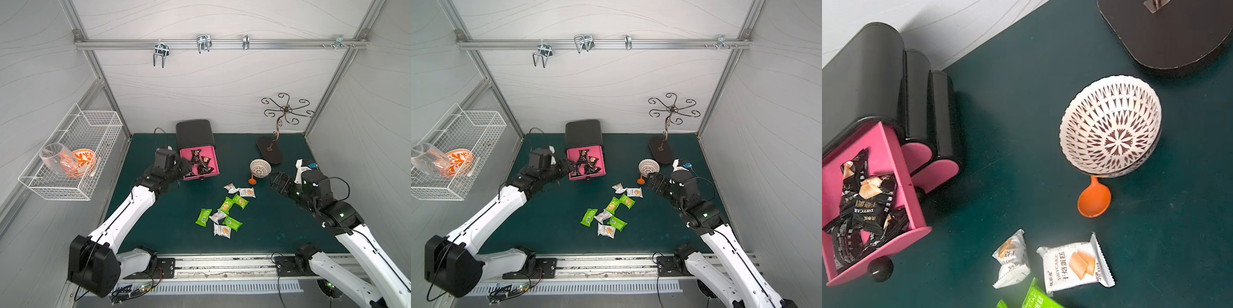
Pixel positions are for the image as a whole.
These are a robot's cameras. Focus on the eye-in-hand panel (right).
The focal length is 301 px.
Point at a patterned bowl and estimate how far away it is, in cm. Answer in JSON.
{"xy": [1112, 125], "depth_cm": 37.6}
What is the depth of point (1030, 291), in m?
0.365
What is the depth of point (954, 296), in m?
0.429
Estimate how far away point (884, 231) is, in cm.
40.0
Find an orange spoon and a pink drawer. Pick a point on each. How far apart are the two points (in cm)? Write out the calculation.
Orange spoon: pixel (1094, 199), depth ≈ 36.9 cm
Pink drawer: pixel (897, 162), depth ≈ 40.4 cm
Difference across the image ≈ 25.8 cm
Depth difference = 40.4 - 36.9 = 3.5 cm
Distance = sqrt(difference across the image^2 + depth difference^2) = sqrt(25.8^2 + 3.5^2) = 26.0 cm
